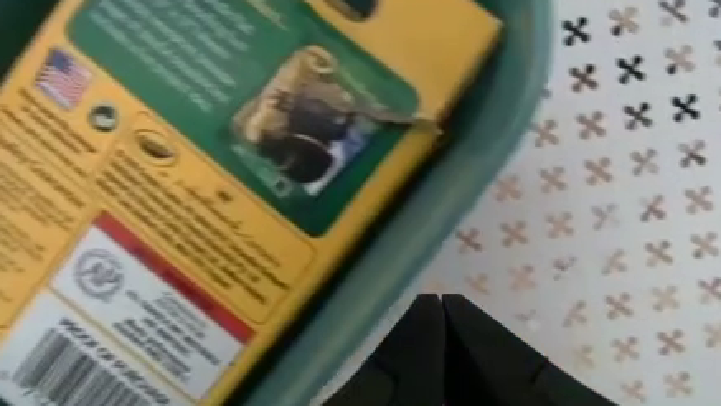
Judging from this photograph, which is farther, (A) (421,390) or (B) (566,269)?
(B) (566,269)

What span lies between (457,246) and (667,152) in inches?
2.18

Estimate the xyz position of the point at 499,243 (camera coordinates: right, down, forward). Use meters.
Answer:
(0.034, 0.010, 0.131)

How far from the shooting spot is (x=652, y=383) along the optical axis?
12.9 centimetres

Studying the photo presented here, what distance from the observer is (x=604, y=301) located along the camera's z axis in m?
0.129

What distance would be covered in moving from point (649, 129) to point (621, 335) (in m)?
0.051

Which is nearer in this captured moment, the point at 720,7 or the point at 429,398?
the point at 429,398

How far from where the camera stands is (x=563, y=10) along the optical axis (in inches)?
4.97

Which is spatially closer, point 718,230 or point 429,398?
point 429,398

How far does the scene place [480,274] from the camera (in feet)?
0.434

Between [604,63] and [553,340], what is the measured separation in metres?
0.069

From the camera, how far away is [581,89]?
12.7 cm

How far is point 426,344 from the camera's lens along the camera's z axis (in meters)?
0.080

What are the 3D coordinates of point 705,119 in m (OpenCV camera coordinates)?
(0.083, -0.020, 0.124)

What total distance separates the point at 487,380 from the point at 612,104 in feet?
0.285

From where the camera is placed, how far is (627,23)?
0.410 feet

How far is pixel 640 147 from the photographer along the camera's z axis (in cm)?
12.6

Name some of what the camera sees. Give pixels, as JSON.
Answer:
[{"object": "yellow-and-green crayon box", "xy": [193, 190]}]
